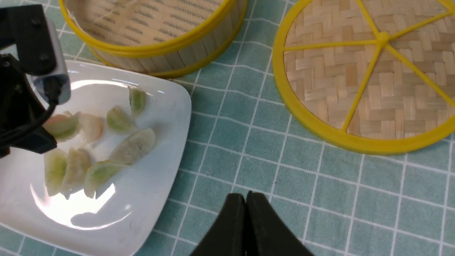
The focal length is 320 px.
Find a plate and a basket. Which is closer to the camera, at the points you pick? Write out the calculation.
Plate: at (101, 226), depth ≈ 40.6 cm
Basket: at (154, 32), depth ≈ 45.3 cm
Compare the depths: 40.6 < 45.3
Closer: plate
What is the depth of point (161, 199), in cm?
39.5
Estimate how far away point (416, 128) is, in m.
0.38
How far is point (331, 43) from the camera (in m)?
0.41
